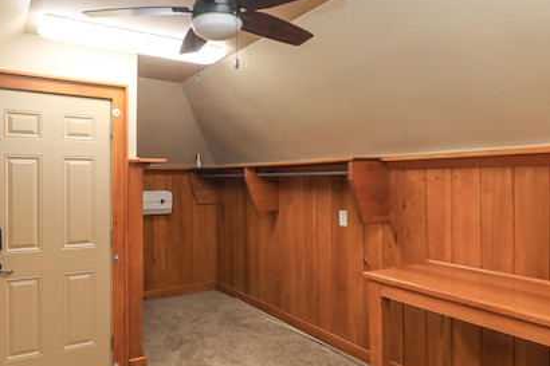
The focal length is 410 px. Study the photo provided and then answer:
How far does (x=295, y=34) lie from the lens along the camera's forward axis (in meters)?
2.00

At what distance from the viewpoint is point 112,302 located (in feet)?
8.99

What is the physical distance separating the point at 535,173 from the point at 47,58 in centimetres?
294

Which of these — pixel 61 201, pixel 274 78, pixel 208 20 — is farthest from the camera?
pixel 274 78

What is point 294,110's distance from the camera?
3.22m

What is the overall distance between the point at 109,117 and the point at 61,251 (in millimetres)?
970

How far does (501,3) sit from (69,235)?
105 inches

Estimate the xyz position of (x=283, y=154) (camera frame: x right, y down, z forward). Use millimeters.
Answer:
(63, -257, 3825)

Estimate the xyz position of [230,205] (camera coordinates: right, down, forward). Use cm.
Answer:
(-55, 27, 484)

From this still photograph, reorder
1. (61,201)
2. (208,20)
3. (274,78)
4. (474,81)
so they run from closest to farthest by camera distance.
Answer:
1. (208,20)
2. (474,81)
3. (61,201)
4. (274,78)

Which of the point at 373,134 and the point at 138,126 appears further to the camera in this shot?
the point at 138,126

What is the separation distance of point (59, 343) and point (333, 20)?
265cm

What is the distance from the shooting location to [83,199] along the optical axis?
2648 mm

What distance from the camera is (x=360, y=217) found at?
3.01 meters

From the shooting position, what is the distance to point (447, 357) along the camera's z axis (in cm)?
263

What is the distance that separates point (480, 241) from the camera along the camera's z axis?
254 centimetres

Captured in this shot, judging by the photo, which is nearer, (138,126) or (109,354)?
(109,354)

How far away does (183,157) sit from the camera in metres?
4.74

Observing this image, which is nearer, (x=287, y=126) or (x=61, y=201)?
(x=61, y=201)

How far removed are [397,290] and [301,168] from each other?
1568mm

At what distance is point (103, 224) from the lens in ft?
8.95

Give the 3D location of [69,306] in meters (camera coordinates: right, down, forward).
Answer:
(-1.39, 0.83, 2.59)

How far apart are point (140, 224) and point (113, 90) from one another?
3.15ft
